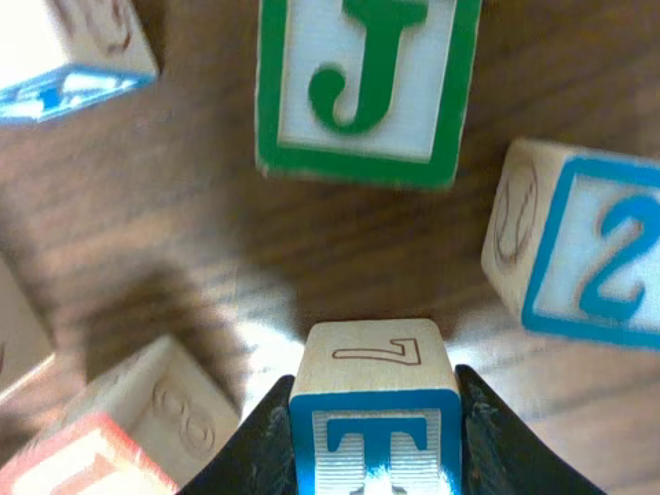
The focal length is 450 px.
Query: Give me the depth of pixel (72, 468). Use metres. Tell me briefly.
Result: The range from the camera to pixel (72, 468) is 0.088 m.
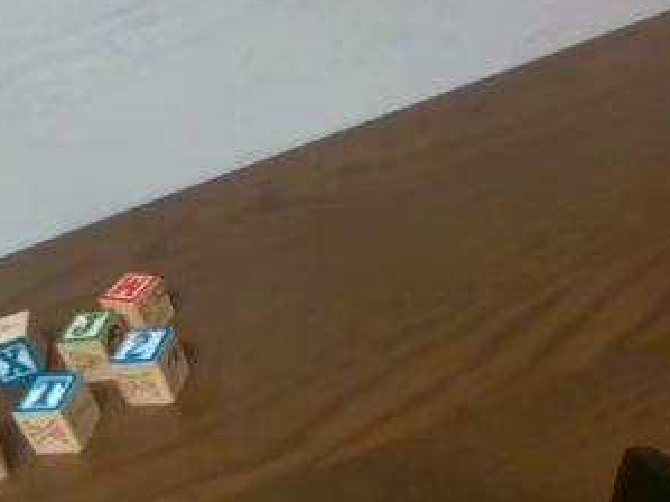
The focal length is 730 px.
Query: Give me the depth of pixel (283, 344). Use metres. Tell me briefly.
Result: The range from the camera to pixel (283, 344) is 0.401 m.
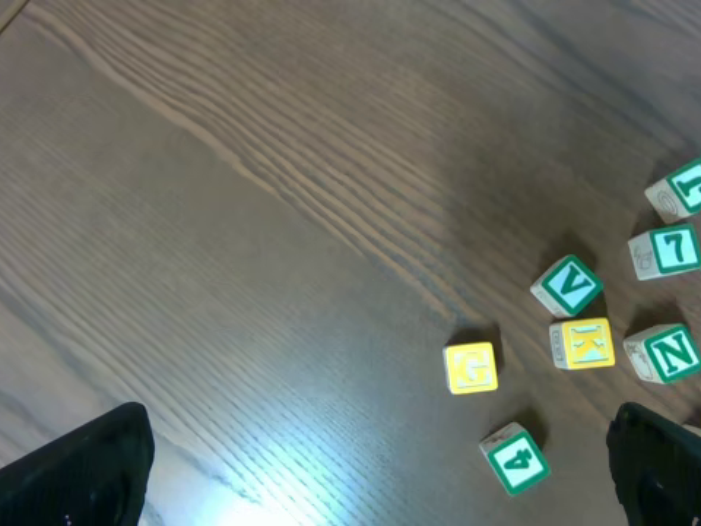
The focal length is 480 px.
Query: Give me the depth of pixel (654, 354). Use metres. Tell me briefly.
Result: The range from the camera to pixel (654, 354) is 0.288 m.
